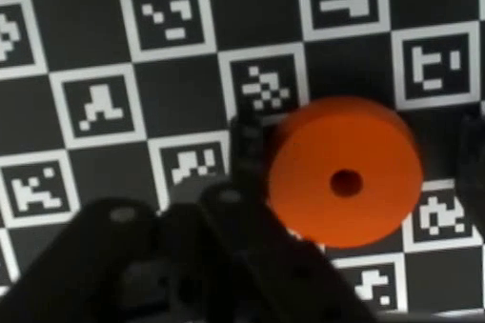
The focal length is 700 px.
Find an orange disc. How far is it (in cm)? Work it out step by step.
Position in the image: (344, 179)
Edge pixels: (344, 97), (344, 247)
Apparent span = 247 - 97 = 150 px
Physical span: about 3.6 cm
Distance = focal length * physical span / apparent span = 700 * 3.6 / 150 = 16.8 cm
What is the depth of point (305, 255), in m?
0.10
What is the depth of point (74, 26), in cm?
16.0
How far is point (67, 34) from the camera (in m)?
0.16
